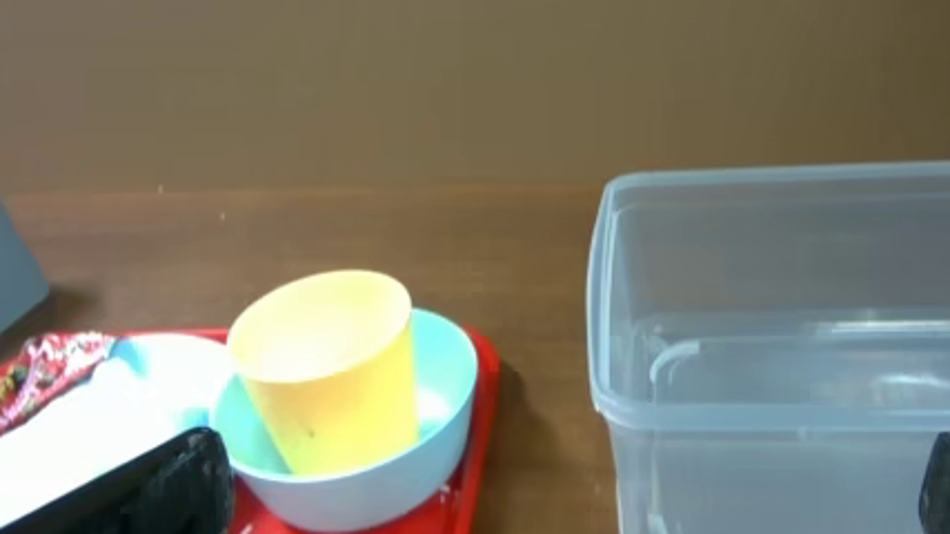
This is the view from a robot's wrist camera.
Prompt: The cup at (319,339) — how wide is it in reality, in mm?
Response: Looks like 64 mm.

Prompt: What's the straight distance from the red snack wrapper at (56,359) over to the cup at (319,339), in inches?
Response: Approximately 8.0 in.

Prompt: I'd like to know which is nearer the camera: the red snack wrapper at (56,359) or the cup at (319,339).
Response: The closer one is the cup.

